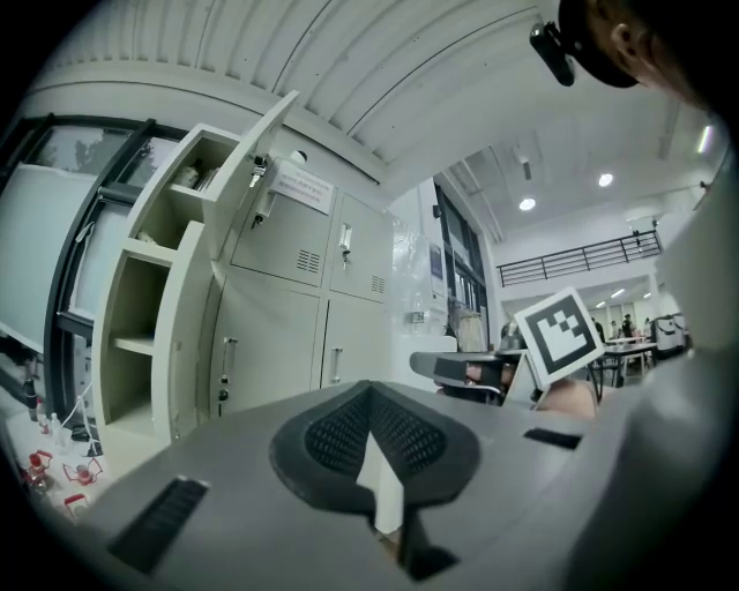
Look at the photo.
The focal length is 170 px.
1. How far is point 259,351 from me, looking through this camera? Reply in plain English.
Point 259,351 lies at roughly 38.5 centimeters from the camera.
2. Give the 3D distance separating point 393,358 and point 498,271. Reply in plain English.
The actual distance between point 393,358 and point 498,271 is close to 613.6 centimeters.
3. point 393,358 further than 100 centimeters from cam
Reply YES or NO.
NO
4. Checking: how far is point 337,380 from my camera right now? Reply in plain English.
The depth of point 337,380 is 50.5 centimeters.
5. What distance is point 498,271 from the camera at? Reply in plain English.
The depth of point 498,271 is 501.5 centimeters.
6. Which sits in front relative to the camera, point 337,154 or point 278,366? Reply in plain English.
In the depth comparison of point 337,154 and point 278,366, the closer one is point 278,366.
